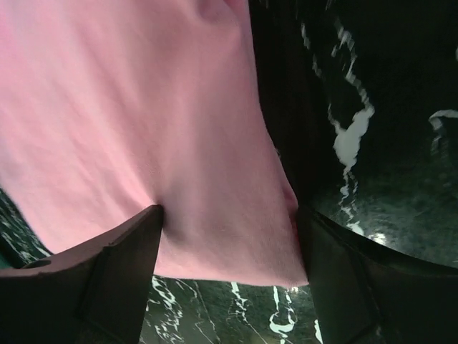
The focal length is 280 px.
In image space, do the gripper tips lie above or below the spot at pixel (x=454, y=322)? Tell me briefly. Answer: The gripper tips appear above the spot at pixel (x=454, y=322) in the image.
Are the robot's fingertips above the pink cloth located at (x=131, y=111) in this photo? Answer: No.
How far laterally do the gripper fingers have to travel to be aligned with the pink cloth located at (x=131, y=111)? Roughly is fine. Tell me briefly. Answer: Probably 0.05m left.
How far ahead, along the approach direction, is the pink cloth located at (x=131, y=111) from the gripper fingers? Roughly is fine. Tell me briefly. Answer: 0.03m ahead.
